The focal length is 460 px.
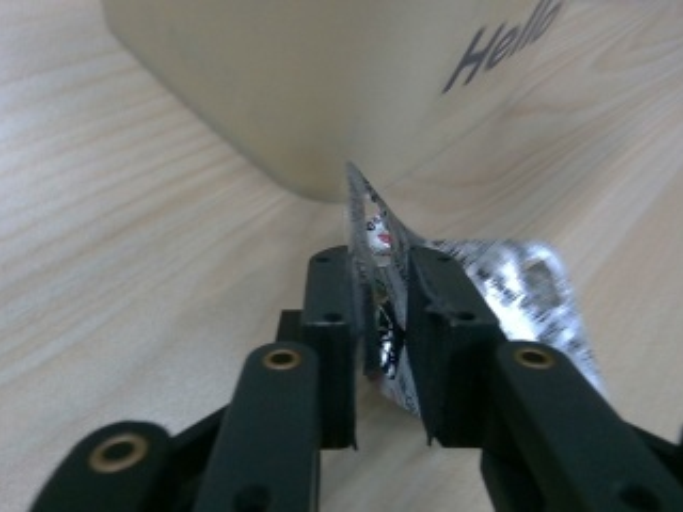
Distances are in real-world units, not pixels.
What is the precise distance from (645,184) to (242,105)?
0.580ft

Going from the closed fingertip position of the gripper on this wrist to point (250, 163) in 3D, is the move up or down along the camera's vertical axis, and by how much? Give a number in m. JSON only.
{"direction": "up", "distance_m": 0.039}

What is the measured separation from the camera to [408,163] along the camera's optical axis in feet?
0.54

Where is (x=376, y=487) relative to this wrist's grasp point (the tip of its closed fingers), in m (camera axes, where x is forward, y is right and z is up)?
(-0.004, -0.002, -0.047)

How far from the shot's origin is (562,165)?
7.76 inches

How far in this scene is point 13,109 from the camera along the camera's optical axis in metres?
0.15

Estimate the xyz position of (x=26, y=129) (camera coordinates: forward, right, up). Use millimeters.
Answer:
(146, -100, 40)

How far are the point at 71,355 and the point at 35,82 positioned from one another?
10.4cm

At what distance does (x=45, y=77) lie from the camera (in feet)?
0.53

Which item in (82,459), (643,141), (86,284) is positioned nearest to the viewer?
(82,459)

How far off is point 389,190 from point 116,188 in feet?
0.29

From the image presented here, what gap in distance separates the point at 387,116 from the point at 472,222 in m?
0.06

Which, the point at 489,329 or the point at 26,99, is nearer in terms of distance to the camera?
the point at 489,329

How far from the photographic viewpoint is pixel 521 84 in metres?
0.23

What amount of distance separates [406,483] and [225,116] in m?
0.12

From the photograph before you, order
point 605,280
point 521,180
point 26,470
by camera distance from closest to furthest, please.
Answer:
point 26,470 → point 605,280 → point 521,180

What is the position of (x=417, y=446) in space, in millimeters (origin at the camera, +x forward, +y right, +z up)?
(117, 19, -48)

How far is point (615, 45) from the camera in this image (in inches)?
10.85

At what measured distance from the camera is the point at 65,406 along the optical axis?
0.10 m

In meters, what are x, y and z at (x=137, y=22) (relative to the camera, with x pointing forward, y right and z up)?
(0.158, -0.070, 0.080)

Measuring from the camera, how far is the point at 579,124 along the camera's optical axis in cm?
21.8

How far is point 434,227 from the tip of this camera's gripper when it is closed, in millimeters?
55

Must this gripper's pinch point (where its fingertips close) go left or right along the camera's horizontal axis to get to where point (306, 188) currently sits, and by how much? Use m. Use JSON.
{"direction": "left", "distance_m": 0.022}

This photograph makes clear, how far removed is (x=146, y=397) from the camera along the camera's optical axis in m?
0.11

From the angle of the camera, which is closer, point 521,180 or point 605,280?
point 605,280

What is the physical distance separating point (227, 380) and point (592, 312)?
120 millimetres

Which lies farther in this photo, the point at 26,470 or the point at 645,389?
the point at 645,389
